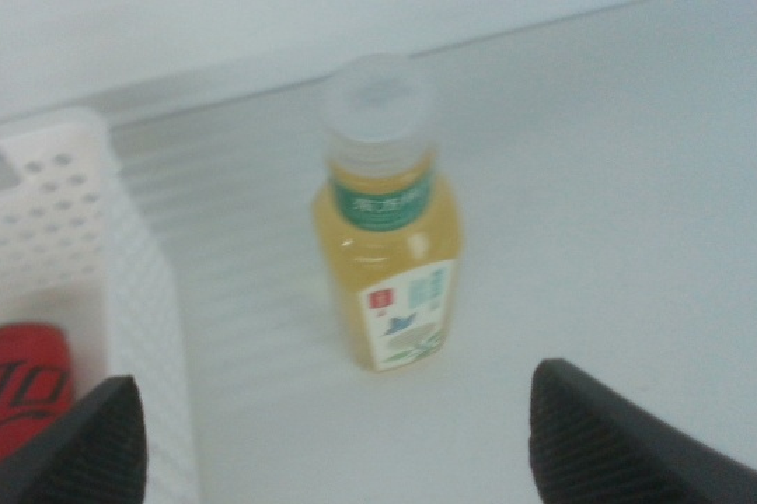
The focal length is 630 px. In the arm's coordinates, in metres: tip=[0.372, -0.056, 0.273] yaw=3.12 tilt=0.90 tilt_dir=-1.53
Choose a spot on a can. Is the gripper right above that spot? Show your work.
Can: pixel (17, 408)
Spot straight below the gripper: below the image
Offset right in the image ≈ -0.181 m
Offset up in the image ≈ 0.068 m
Image right, in the arm's axes = (cos(yaw), sin(yaw)) = (cos(3.12), sin(3.12)) = (-1.000, 0.022)
Image up, in the arm's axes = (-sin(yaw), cos(yaw)) = (-0.022, -1.000)
Move = offset right * image right + offset up * image up = -0.181 * (-1.000, 0.022) + 0.068 * (-0.022, -1.000) = (0.180, -0.072) m
Target = tip + move = (0.372, -0.056) + (0.180, -0.072) = (0.552, -0.128) m
Distance to move = sqrt(0.180^2 + (-0.072)^2) = 0.194 m
Lined up (within 0.02 m)? 0.194 >= 0.02, so no
